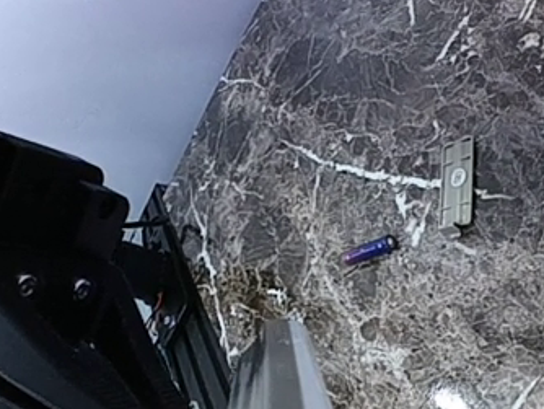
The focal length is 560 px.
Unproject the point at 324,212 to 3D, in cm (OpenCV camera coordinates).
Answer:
(4.0, 0.6, 42.6)

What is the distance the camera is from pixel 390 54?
0.421 metres

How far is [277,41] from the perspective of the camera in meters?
0.625

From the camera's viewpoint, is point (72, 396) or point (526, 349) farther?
point (526, 349)

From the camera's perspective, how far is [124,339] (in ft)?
0.480

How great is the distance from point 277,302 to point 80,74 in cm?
47.4

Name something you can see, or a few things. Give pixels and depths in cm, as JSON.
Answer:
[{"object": "small flat grey plate", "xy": [460, 181], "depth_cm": 31.1}]

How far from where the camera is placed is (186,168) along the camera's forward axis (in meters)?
0.740

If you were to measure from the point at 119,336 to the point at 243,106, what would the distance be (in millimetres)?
516

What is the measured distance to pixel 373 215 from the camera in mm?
374

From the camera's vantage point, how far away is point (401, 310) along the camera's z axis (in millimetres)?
320

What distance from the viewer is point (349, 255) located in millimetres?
370

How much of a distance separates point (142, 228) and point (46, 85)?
0.244 m

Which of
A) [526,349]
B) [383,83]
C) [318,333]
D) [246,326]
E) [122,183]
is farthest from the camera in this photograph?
[122,183]

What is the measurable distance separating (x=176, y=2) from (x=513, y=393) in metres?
0.661

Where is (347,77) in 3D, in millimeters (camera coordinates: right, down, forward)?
(64, -108, 463)

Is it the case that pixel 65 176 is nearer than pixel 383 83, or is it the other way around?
pixel 65 176

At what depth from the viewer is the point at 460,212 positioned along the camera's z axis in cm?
30.5
